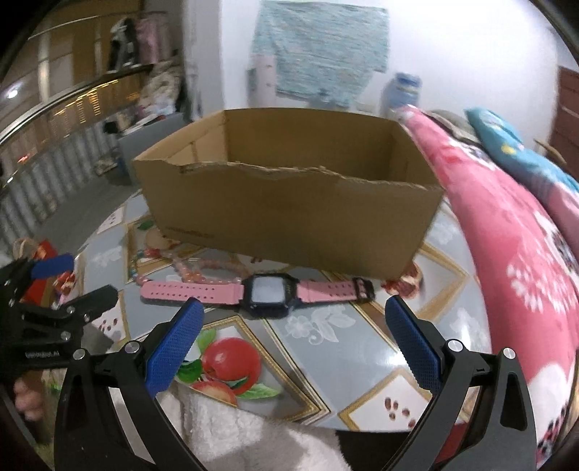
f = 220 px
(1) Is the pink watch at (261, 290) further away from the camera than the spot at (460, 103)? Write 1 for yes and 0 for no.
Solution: 0
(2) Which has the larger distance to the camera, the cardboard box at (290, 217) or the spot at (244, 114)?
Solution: The spot at (244, 114)
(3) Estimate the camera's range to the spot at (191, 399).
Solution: 13.3 centimeters
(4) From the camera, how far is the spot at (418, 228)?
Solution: 16.2 centimeters
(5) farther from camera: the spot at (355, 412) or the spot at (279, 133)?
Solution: The spot at (279, 133)
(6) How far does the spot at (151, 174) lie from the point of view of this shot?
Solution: 18.9 centimeters
